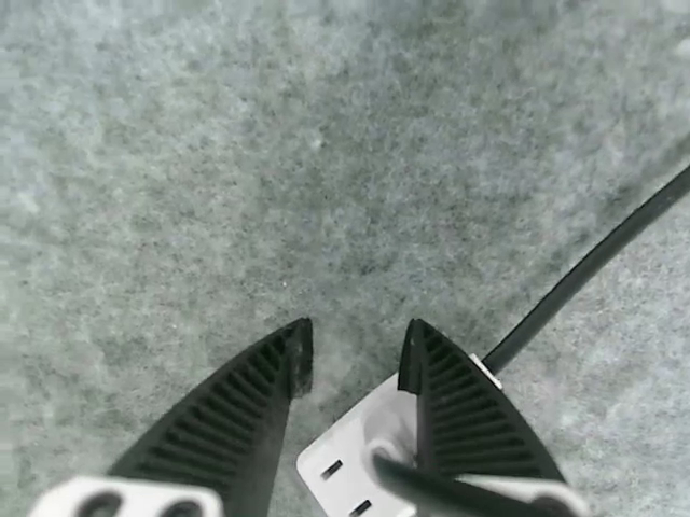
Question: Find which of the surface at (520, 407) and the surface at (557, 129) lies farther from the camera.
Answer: surface at (520, 407)

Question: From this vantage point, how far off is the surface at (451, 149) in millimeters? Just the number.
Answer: 130

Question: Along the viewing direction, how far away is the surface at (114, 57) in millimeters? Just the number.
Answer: 121

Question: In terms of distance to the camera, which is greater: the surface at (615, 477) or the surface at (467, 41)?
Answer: surface at (615, 477)

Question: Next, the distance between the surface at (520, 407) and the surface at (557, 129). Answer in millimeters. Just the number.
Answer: 84

